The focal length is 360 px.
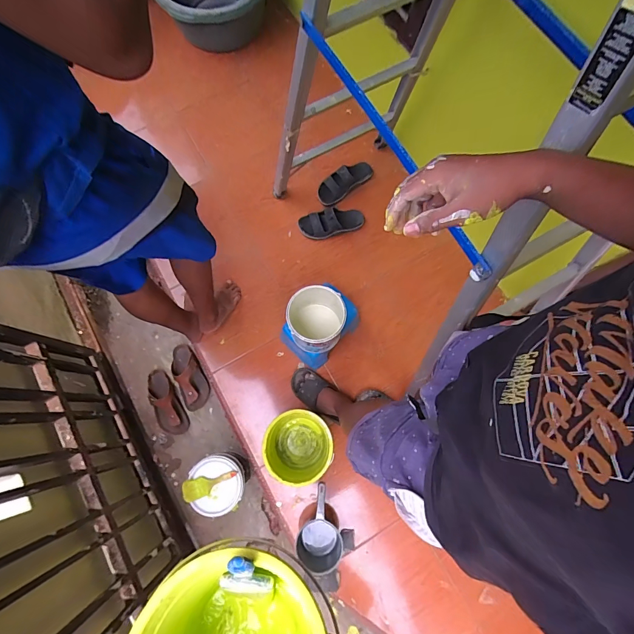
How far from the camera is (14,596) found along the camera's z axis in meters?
0.676

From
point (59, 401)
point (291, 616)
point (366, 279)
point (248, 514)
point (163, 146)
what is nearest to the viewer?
point (291, 616)

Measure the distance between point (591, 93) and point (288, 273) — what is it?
1.311m

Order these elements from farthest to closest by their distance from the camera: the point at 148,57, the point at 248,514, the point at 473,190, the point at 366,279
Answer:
the point at 366,279, the point at 248,514, the point at 148,57, the point at 473,190

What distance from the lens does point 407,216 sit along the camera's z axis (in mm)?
436

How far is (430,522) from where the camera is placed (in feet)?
1.520

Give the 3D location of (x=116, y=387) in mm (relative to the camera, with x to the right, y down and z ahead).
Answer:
(-818, 289, 1469)

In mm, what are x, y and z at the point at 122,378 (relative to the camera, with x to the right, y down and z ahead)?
(-839, 263, 1550)

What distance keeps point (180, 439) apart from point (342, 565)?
76.8 centimetres

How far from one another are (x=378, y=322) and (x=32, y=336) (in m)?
1.240

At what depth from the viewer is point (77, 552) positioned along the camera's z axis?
86.1cm

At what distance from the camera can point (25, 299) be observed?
4.544 feet

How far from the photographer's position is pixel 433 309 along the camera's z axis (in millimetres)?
1611

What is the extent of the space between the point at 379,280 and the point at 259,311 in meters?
0.551

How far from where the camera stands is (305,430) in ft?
4.567

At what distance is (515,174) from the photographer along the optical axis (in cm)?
34.2

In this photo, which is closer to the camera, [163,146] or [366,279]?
[366,279]

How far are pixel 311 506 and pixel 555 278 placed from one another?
43.90 inches

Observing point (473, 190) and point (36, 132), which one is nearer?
point (473, 190)

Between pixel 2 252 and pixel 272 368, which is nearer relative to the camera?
pixel 2 252

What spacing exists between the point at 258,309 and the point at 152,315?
493mm

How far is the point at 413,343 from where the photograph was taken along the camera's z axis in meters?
1.565

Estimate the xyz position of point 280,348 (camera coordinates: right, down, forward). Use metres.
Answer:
(-0.149, 0.132, 1.487)
